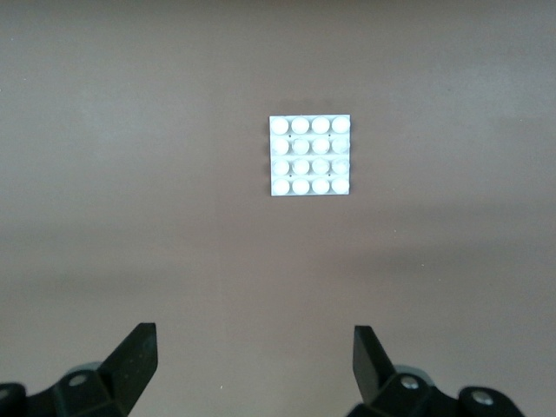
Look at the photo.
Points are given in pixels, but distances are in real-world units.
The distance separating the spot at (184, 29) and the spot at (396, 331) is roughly 62 cm.
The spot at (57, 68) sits 52 cm from the camera.
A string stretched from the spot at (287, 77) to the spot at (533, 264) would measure 53 cm.
